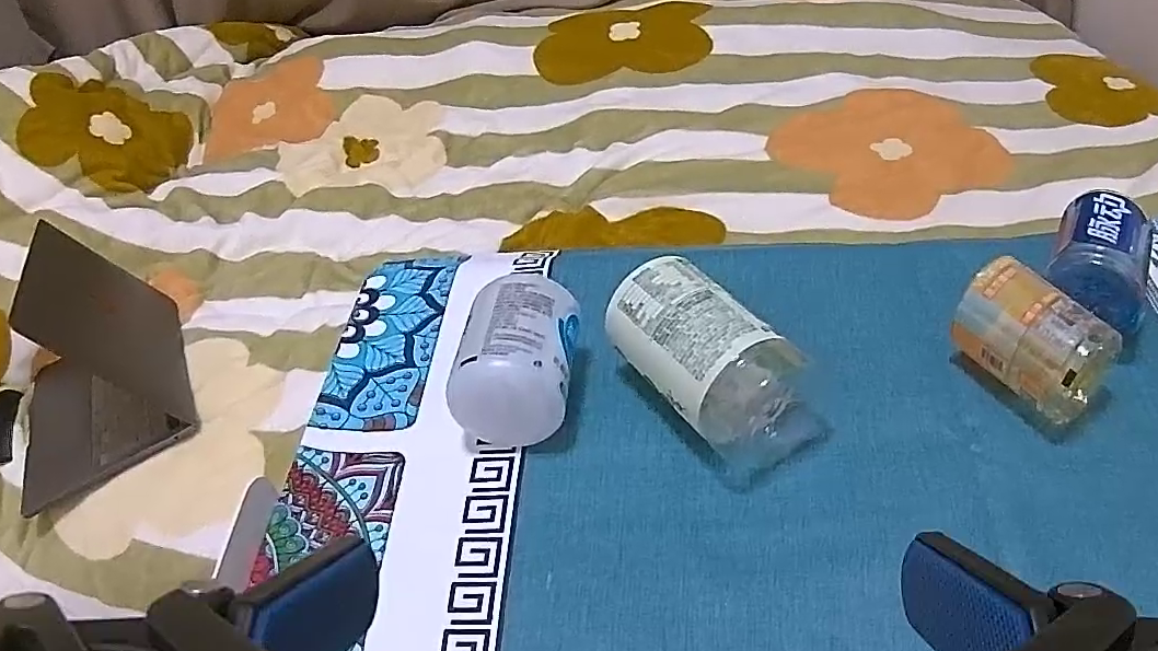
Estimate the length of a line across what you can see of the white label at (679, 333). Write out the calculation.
Physical span ~ 5.9 cm
Opposite edges: (642, 374), (721, 288)
Span in pixels = sqrt((721 - 642)**2 + (374 - 288)**2) = 117 px
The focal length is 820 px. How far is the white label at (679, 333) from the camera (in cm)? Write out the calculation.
Depth = focal length * physical span / span in pixels = 820 * 5.9 / 117 = 41.4 cm
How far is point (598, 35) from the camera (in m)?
1.187
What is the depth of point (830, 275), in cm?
50.6
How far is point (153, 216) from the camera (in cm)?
98.6
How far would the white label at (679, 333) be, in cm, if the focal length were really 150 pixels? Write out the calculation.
Depth = focal length * physical span / span in pixels = 150 * 5.9 / 117 = 7.6 cm
